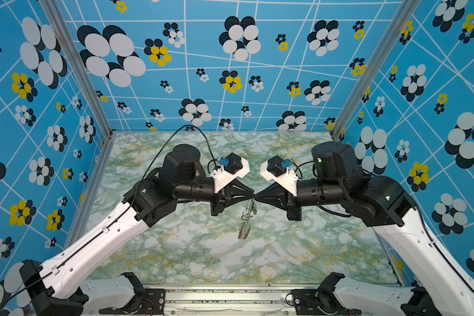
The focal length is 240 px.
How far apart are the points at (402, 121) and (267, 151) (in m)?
0.513
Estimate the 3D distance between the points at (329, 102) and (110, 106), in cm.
103.7
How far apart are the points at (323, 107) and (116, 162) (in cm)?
101.6
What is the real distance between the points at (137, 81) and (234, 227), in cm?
74.2
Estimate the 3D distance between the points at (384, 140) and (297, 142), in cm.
35.0
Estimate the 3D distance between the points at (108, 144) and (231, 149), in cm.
62.4
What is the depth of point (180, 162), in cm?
45.0
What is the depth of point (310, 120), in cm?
120.4
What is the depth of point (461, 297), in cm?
36.6
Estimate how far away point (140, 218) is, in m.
0.436
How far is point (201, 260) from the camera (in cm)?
83.3
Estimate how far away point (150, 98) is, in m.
1.109
